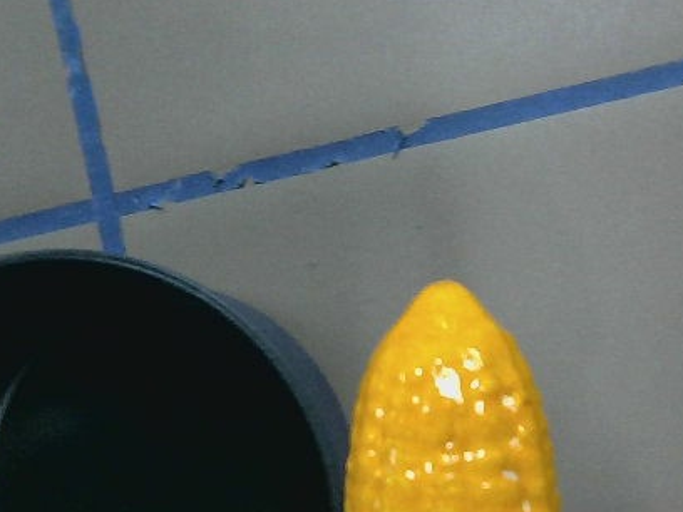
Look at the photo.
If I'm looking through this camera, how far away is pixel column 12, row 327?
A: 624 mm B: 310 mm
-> B: 310 mm
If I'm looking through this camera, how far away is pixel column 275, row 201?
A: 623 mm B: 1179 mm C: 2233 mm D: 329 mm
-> D: 329 mm
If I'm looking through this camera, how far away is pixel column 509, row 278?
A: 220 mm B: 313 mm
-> B: 313 mm
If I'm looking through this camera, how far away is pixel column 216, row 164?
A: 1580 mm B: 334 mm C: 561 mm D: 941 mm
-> B: 334 mm
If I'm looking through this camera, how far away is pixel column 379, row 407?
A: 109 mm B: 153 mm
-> B: 153 mm
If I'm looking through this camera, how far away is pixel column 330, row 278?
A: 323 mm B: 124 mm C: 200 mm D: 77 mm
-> A: 323 mm
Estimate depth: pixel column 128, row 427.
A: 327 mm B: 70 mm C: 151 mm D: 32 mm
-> A: 327 mm
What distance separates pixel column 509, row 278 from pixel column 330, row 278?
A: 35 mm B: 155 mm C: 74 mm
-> C: 74 mm
